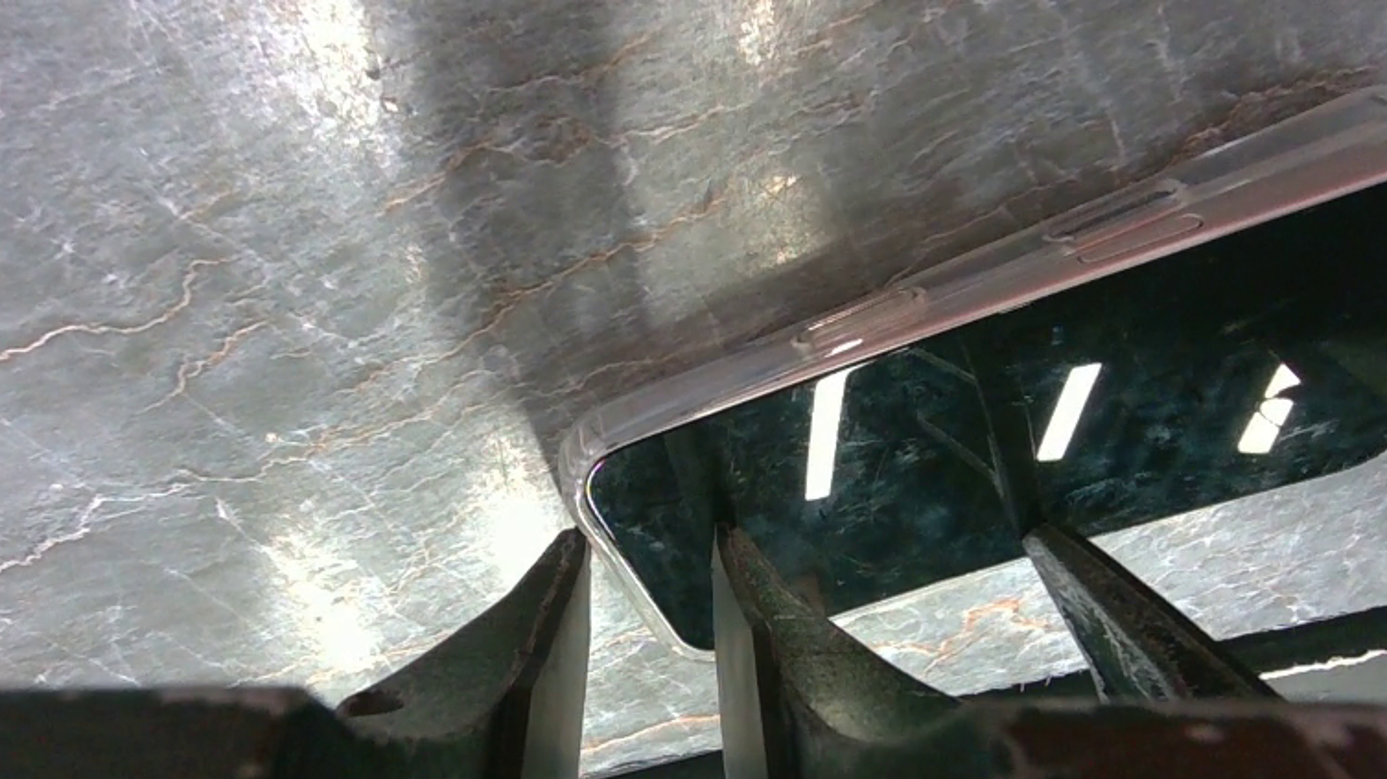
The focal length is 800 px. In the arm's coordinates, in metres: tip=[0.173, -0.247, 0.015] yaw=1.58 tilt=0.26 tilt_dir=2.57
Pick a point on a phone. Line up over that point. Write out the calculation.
Phone: pixel (1185, 332)
Spot straight below the gripper: (653, 543)
Error right in the image ≈ 0.086 m
Error up in the image ≈ 0.041 m
Image right, in the arm's axes = (cos(yaw), sin(yaw)) = (cos(1.58), sin(1.58)) = (-0.009, 1.000)
Image up, in the arm's axes = (-sin(yaw), cos(yaw)) = (-1.000, -0.009)
Move = error right × image right + error up × image up = 0.086 × (-0.009, 1.000) + 0.041 × (-1.000, -0.009) = (-0.042, 0.086) m
New position = tip + move = (0.173, -0.247) + (-0.042, 0.086) = (0.131, -0.161) m
Distance to move = √((-0.042)² + 0.086²) = 0.096 m
Already lined up (within 0.02 m)? 0.096 ≥ 0.02, so no
